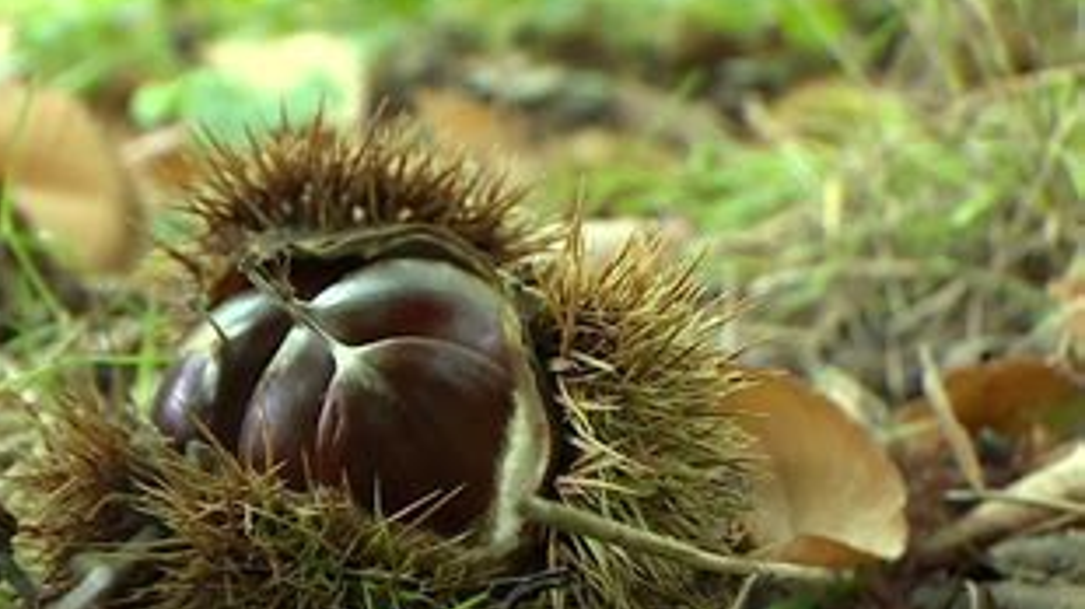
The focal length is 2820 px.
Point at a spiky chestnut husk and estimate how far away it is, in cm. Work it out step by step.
Location: (383, 568)
Opposite edges: (54, 561), (733, 372)
Span in the image = √((733 − 54)² + (561 − 372)²) = 705 px
Actual span ≈ 7.5 cm
Distance from the camera = focal length × actual span ÷ span in the image = 2820 × 7.5 ÷ 705 = 30.0 cm
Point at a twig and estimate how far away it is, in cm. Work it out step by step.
Location: (642, 544)
Opposite edges: (470, 554), (845, 575)
Span in the image = √((845 − 470)² + (575 − 554)²) = 376 px
Actual span ≈ 3.8 cm
Distance from the camera = focal length × actual span ÷ span in the image = 2820 × 3.8 ÷ 376 = 28.5 cm
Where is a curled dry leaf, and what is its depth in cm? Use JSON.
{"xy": [36, 166], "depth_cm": 51.4}
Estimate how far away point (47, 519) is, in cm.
31.1
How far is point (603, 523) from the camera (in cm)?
28.8
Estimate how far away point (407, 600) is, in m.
0.288
